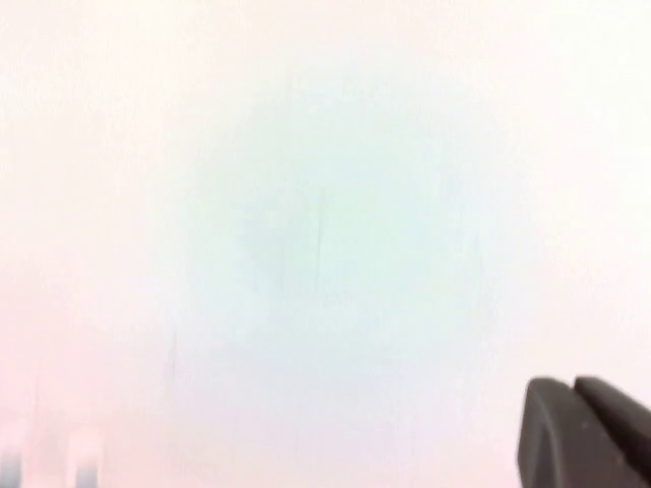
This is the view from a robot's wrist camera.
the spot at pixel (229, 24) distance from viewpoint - 400 millimeters
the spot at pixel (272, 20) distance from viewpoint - 398 millimeters
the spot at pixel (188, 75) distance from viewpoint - 407 millimeters
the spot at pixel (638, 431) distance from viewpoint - 90 millimeters
